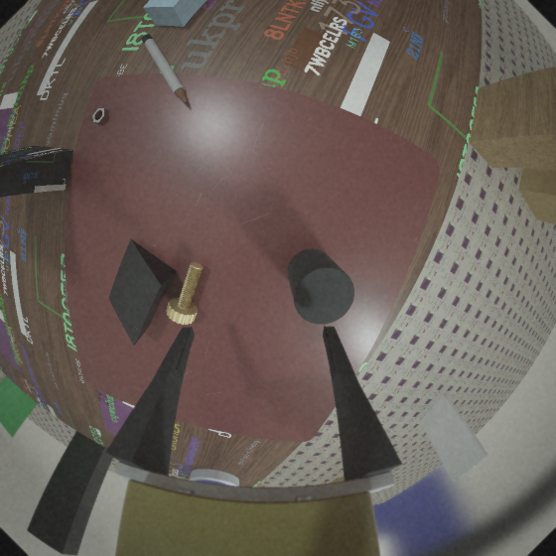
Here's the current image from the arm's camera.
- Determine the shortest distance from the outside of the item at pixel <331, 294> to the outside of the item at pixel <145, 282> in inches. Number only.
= 3.4
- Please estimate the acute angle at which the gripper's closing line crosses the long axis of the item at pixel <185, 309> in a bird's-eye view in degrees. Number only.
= 64
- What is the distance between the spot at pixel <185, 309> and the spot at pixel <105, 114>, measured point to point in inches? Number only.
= 7.0
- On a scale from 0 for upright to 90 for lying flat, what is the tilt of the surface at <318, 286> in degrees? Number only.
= 90
